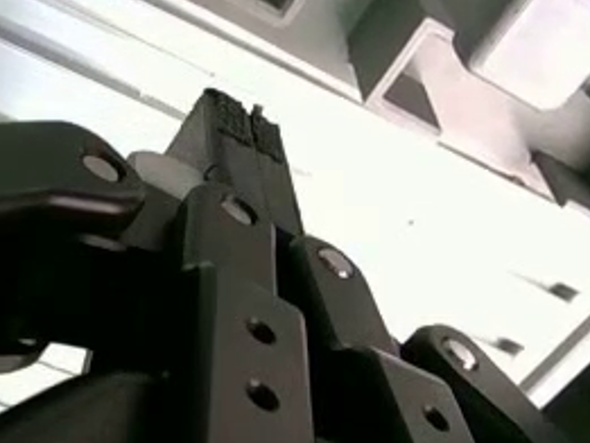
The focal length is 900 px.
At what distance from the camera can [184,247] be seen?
0.12 m

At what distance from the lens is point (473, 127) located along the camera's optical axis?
396mm

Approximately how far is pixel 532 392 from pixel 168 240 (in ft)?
1.32

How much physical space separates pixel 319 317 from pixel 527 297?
350 mm

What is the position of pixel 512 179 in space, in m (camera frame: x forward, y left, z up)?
(0.417, -0.094, 0.018)

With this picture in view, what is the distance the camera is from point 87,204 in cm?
11.0

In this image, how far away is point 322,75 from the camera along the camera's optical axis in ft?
1.25

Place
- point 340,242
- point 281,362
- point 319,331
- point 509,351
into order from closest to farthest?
point 281,362
point 319,331
point 340,242
point 509,351

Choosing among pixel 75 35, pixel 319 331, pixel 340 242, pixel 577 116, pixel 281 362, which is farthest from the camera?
pixel 340 242

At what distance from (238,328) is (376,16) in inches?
10.91

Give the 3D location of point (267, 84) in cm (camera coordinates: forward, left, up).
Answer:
(38.1, 1.2, 5.6)

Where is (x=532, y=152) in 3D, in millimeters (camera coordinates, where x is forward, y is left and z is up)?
(405, -99, 28)

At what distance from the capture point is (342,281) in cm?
13.5

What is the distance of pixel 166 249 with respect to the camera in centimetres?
12.1

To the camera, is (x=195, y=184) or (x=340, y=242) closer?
(x=195, y=184)

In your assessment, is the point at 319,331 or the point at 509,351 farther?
the point at 509,351

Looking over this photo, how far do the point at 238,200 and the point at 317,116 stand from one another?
10.29 inches

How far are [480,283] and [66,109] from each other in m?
0.21

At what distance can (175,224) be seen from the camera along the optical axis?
5.00 inches

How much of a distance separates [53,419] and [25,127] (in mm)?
49

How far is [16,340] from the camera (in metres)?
0.11

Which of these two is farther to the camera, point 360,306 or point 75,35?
point 75,35

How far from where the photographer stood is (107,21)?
35.9 cm
